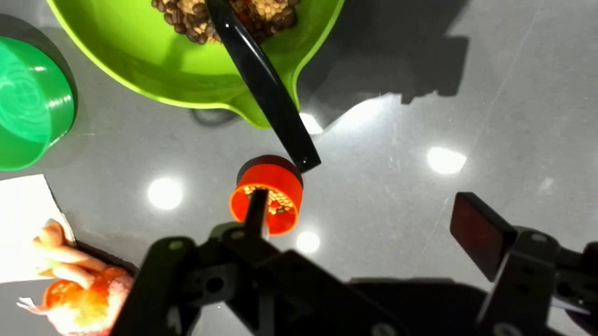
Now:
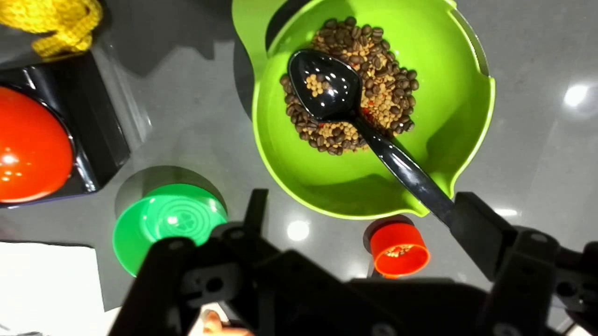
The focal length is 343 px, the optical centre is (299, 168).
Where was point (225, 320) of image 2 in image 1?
[70, 238]
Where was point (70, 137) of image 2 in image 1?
out of view
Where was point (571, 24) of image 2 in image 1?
out of view
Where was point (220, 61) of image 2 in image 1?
out of view
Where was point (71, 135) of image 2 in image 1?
out of view
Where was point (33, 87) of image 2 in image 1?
out of view
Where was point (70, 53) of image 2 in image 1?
out of view
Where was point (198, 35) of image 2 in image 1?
out of view
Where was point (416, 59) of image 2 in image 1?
out of view
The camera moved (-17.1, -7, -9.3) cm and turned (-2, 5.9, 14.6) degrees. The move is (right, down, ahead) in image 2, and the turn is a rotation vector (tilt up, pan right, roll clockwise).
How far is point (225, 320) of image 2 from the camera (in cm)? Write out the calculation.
In image 1: (70, 238)
Lens distortion: small
Without the rotation = (70, 238) rotated by (2, -5.9, -14.6) degrees = (44, 294)
Shift in x = 44 - 225 = -181 px
Pixels from centre = 44 - 299 = -255 px
Depth = (focal length * move right - pixels from centre * move ahead) / shift = (343 * (-17.1) - (-255) * (-9.3)) / (-181) = (-5865.3 - 2371.5) / (-181) = -8236.8 / (-181) = 45.5 cm
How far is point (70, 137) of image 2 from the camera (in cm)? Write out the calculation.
In image 1: out of view, so can't triangulate
Depth ≈ 25.6 cm
